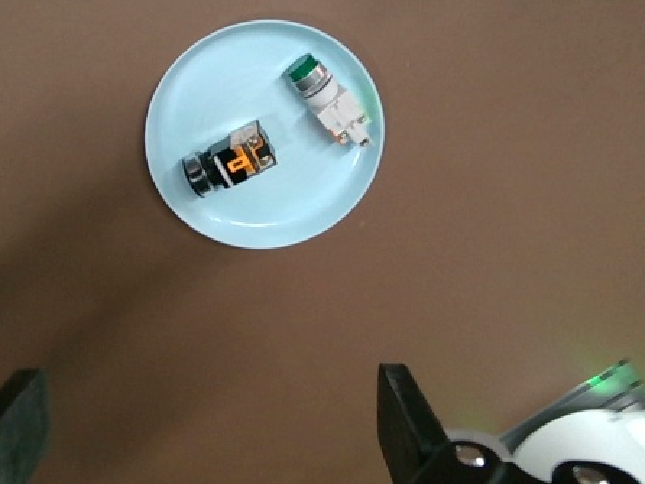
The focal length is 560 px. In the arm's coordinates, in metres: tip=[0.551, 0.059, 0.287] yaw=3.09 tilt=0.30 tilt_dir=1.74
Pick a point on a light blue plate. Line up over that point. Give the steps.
Light blue plate: at (226, 84)
Spot straight below the gripper: (212, 108)
Gap right in the picture ≈ 0.011 m
Gap up in the picture ≈ 0.019 m
Picture right, in the arm's axes = (cos(yaw), sin(yaw)) = (cos(3.09), sin(3.09)) = (-0.999, 0.052)
Picture up, in the arm's axes = (-sin(yaw), cos(yaw)) = (-0.052, -0.999)
Move = gap right × picture right + gap up × picture up = 0.011 × (-0.999, 0.052) + 0.019 × (-0.052, -0.999) = (-0.012, -0.018) m
Target = tip + move = (0.551, 0.059) + (-0.012, -0.018) = (0.539, 0.041) m
Length of the move = √((-0.012)² + (-0.018)²) = 0.022 m
Lined up to begin with (within 0.02 m)? 0.022 ≥ 0.02, so no
